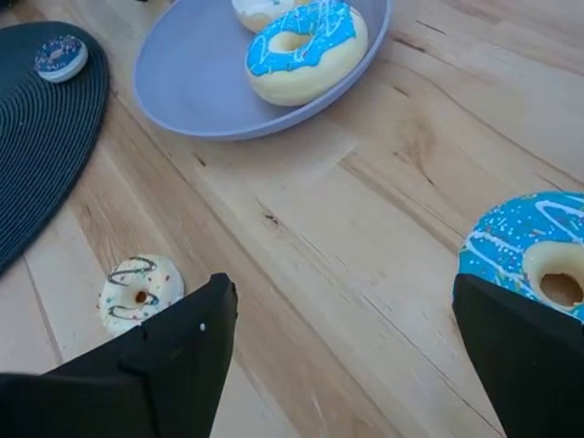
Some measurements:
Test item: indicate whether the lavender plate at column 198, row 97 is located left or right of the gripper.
left
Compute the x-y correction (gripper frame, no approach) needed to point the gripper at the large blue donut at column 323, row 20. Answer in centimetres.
0.2 cm left; 8.8 cm up
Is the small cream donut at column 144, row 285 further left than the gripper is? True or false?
true
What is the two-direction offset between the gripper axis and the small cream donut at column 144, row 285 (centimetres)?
10.1 cm left; 5.2 cm down
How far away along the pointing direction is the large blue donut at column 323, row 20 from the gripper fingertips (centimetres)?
roughly 17.8 cm
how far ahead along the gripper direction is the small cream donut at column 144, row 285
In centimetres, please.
roughly 9.4 cm
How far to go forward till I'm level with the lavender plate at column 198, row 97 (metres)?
roughly 0.213 m
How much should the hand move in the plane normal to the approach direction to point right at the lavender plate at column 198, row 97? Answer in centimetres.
9.3 cm left; 4.0 cm up
